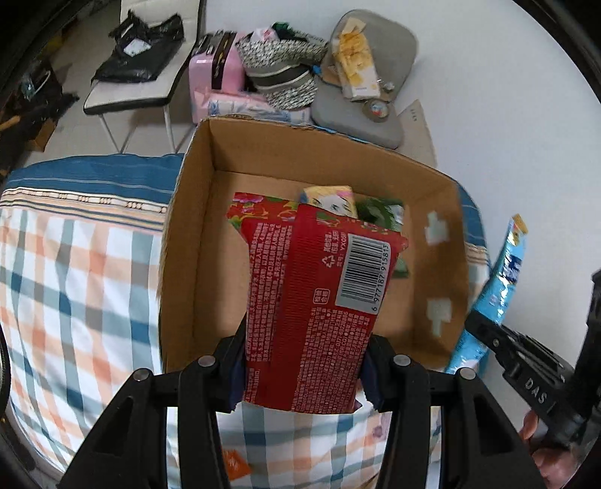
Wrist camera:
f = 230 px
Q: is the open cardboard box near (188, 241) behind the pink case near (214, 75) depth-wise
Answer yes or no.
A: No
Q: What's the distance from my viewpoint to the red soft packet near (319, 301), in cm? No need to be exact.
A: ~8cm
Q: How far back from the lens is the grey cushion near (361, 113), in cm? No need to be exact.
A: ~77cm
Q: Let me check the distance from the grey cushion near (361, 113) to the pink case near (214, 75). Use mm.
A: ~585mm
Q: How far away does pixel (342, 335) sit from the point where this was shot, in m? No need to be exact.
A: ~0.09m
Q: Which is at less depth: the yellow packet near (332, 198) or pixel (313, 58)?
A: The yellow packet near (332, 198)
